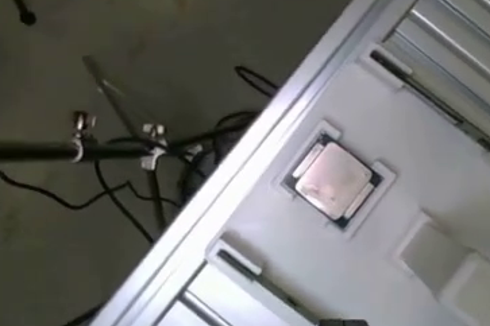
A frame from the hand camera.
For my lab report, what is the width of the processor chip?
About 4.9 centimetres across.
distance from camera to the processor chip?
Its depth is about 35.8 centimetres.
